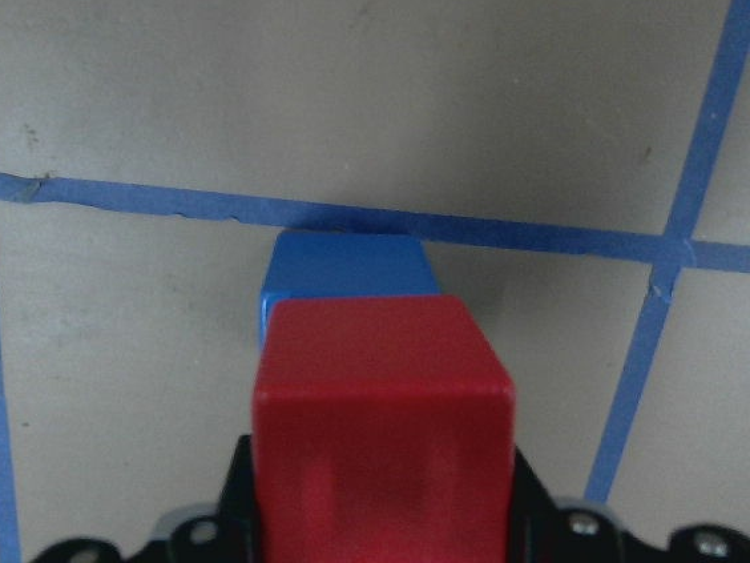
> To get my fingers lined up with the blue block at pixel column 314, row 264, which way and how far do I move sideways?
Left by 0.6 inches.
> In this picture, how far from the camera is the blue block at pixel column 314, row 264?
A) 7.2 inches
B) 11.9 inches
A) 7.2 inches
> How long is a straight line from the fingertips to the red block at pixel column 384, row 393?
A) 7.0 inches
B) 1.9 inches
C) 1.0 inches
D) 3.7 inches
B) 1.9 inches
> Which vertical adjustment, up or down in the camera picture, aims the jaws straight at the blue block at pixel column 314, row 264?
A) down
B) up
B) up
